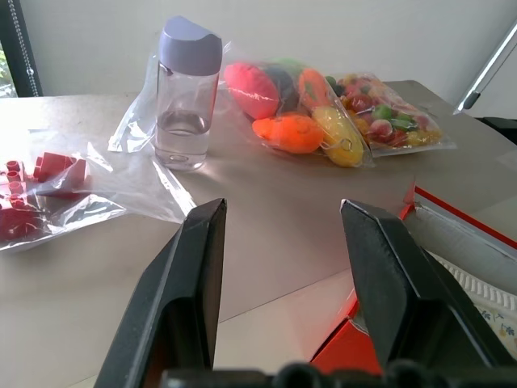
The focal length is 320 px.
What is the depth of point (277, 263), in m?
0.28
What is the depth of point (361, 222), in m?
0.09
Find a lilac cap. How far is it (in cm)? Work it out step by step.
Location: (191, 50)
Edges: (161, 34), (220, 66)
Size in pixels = √((220 − 161)² + (66 − 34)²) = 67 px
True size ≈ 5.4 cm
Depth = focal length × true size ÷ size in pixels = 320 × 5.4 ÷ 67 = 25.8 cm
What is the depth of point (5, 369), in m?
0.19
